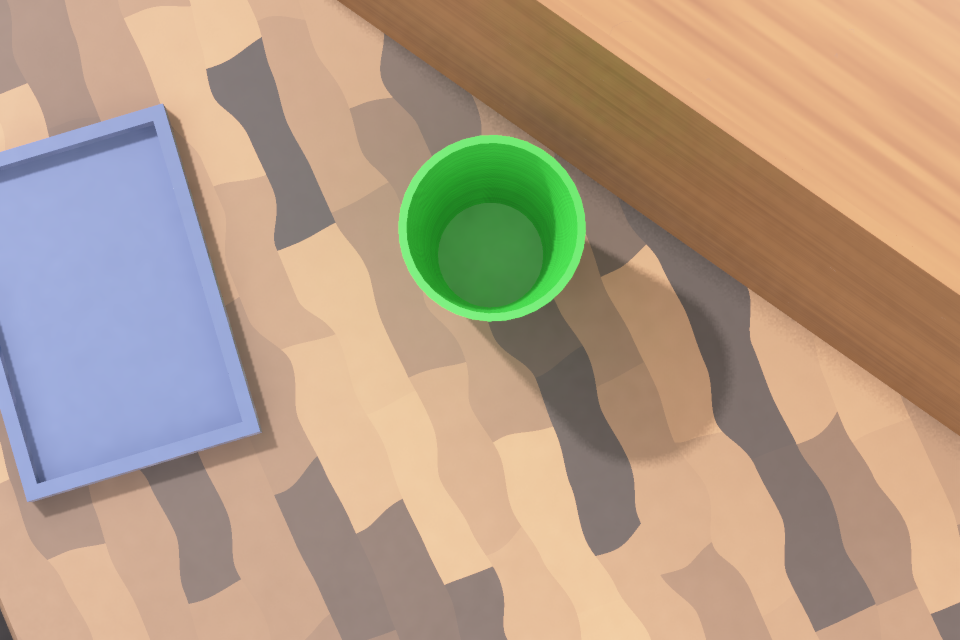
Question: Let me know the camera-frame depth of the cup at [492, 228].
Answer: 113.1 cm

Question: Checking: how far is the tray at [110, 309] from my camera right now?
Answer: 112.9 cm

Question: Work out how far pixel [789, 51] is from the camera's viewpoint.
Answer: 86.3 cm

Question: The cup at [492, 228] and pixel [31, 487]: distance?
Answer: 21.3 cm

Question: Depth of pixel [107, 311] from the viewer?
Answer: 112.9 cm

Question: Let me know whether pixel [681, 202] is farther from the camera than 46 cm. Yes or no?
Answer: yes

